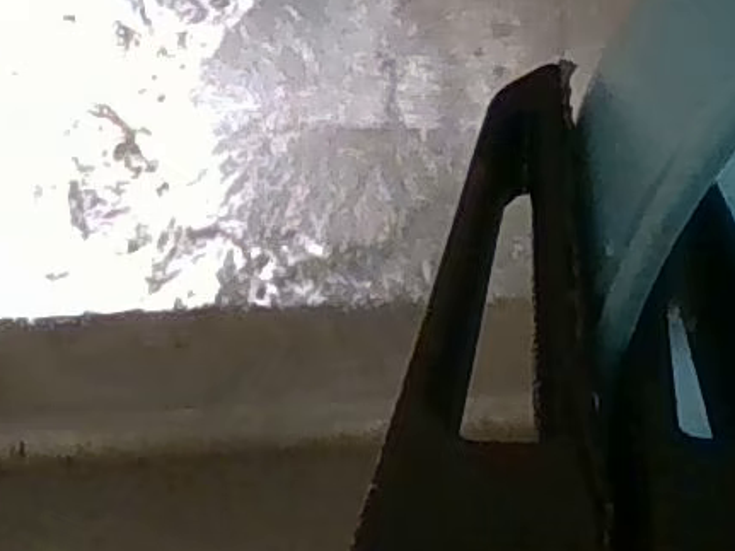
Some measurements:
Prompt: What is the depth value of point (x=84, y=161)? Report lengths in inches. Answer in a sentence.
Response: It's 15.3 inches away.

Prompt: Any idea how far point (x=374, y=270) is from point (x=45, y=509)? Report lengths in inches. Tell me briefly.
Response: Roughly 5.6 inches.

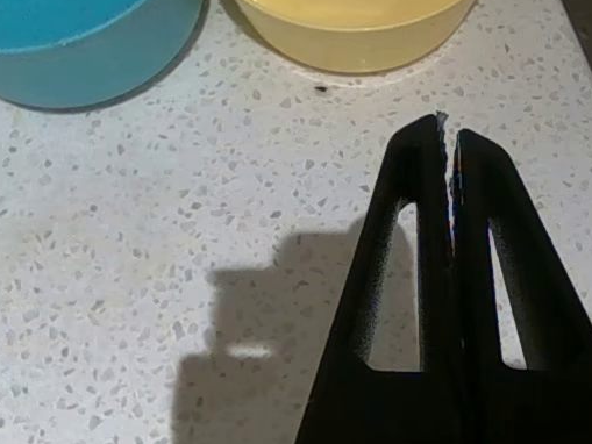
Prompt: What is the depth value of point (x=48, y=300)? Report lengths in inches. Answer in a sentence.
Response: It's 11.3 inches away.

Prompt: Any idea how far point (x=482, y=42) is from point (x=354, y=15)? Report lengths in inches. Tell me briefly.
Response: Roughly 2.2 inches.

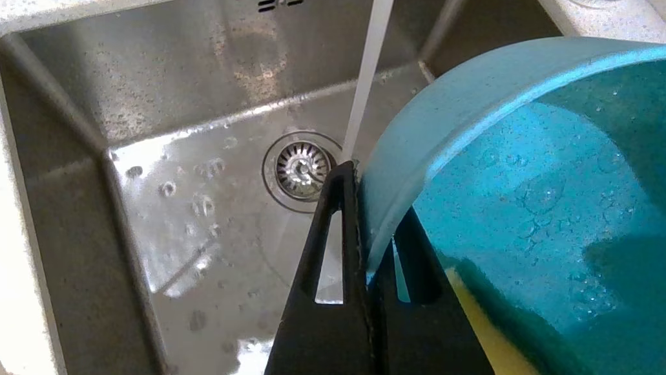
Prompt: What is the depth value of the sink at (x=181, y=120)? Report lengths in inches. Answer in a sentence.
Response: It's 20.4 inches away.

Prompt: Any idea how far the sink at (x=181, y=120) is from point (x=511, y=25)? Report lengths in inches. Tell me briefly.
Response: Roughly 15.8 inches.

